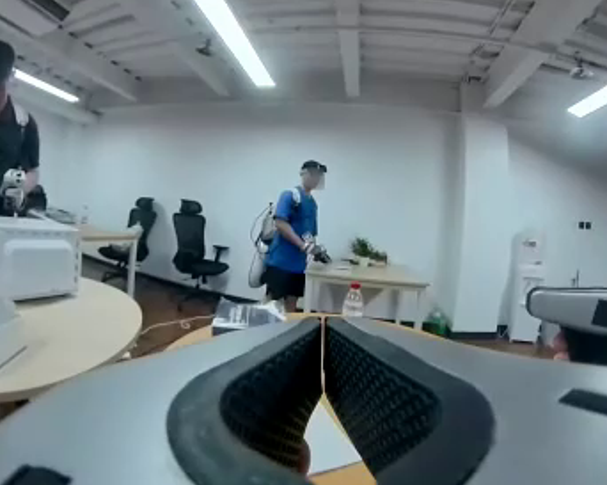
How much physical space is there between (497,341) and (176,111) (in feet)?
16.694

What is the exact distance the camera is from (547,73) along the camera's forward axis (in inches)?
75.73

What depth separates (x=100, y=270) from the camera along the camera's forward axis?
133.28 inches

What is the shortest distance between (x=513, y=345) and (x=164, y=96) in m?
5.567

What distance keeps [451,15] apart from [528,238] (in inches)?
97.30

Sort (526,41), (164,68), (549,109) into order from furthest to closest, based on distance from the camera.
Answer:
(164,68), (549,109), (526,41)

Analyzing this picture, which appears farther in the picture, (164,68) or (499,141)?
(164,68)

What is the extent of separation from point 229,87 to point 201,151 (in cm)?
94.6

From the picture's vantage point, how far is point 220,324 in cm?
90.6

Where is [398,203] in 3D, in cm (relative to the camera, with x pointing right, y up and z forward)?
(110.0, 43.2, 296.2)

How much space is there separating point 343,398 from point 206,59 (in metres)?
3.401

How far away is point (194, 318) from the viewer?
2.766 meters

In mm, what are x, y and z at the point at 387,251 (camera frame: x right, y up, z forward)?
(969, -120, 3032)

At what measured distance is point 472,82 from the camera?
2.447 metres

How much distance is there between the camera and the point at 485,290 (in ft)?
8.638

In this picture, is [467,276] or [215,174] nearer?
[467,276]

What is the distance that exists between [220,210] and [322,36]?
7.802 feet

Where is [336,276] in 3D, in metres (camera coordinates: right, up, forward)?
(0.260, -0.273, 2.154)

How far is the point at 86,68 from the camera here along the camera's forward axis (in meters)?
2.492

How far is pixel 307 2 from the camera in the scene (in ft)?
5.662

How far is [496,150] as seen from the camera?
97.15 inches

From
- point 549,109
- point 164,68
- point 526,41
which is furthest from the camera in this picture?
point 164,68
